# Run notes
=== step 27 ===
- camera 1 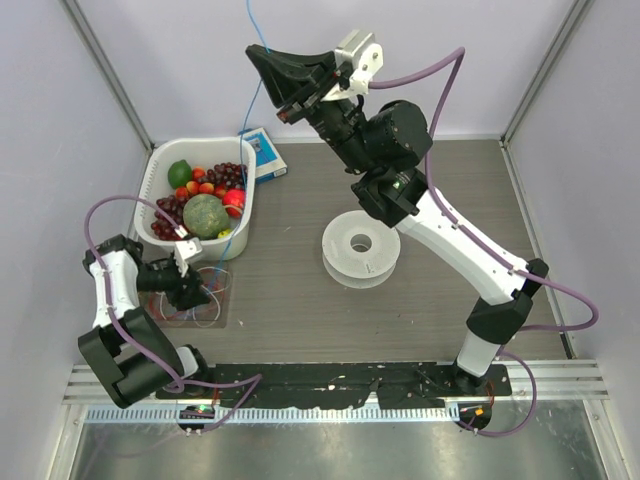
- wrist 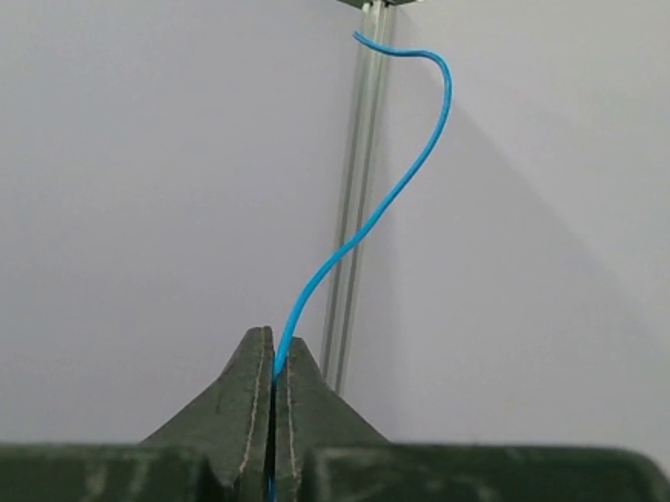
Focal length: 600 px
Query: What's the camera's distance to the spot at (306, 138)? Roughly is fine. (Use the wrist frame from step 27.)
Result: Around 79 cm
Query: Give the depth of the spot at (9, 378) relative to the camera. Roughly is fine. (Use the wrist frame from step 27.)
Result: Around 58 cm
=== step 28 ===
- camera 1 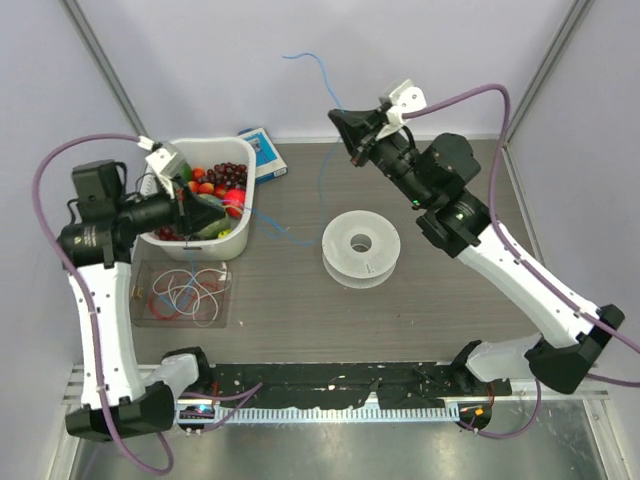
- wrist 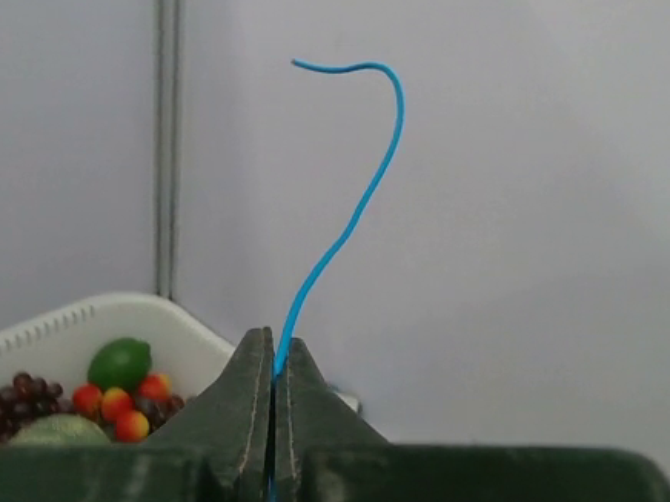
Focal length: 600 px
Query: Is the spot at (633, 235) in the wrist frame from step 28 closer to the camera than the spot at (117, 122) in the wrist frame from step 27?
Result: Yep
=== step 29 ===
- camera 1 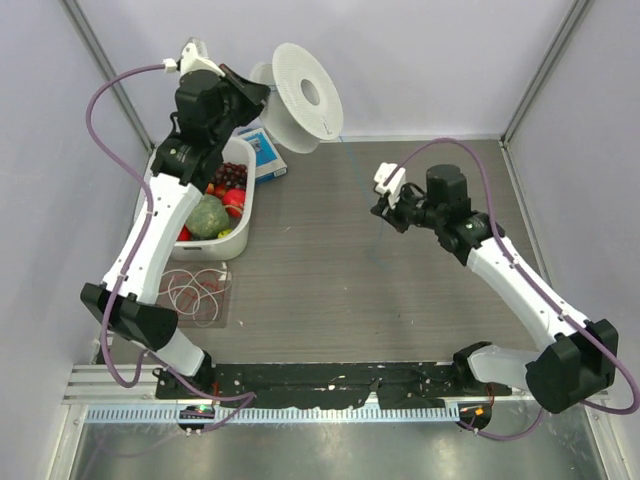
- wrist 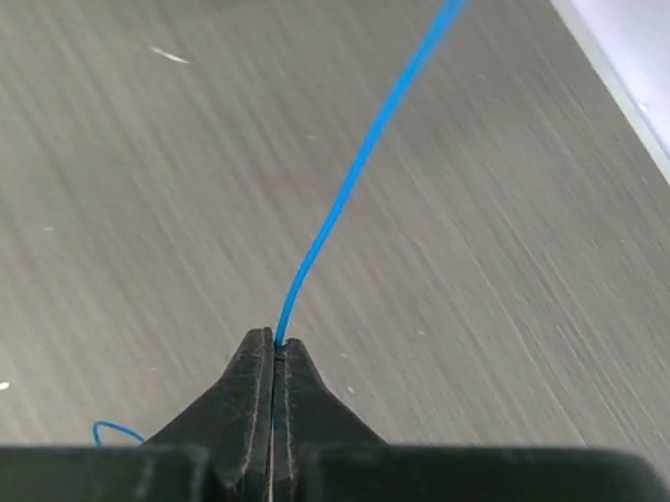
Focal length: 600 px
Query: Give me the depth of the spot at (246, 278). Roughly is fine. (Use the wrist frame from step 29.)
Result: Around 38 cm
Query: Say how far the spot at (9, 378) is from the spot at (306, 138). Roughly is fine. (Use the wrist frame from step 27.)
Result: Around 45 cm
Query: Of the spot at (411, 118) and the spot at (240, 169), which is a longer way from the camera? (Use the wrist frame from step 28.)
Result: The spot at (240, 169)
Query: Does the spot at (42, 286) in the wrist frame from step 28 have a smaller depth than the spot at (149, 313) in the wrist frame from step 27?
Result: Nope
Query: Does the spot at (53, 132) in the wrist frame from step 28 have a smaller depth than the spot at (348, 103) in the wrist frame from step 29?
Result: Nope
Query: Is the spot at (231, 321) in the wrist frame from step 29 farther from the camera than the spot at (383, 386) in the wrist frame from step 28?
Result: Nope
